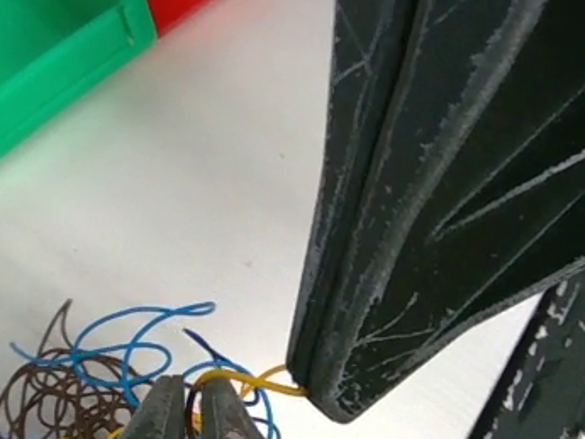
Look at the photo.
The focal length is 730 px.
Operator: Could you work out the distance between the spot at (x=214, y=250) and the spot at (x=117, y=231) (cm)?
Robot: 5.2
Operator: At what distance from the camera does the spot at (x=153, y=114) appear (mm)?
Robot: 410
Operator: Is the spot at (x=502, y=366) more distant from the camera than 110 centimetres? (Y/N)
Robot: N.
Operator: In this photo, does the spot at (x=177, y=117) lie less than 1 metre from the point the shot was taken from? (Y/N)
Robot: Y.
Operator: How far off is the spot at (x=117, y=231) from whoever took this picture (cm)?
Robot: 37.7
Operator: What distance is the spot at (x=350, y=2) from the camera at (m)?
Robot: 0.113
